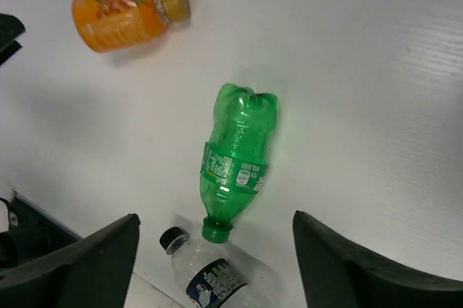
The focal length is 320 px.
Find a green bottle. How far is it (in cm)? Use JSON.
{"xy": [235, 160], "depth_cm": 28.2}
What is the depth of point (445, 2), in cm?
24.2
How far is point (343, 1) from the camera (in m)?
0.275
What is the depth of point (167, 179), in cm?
39.2
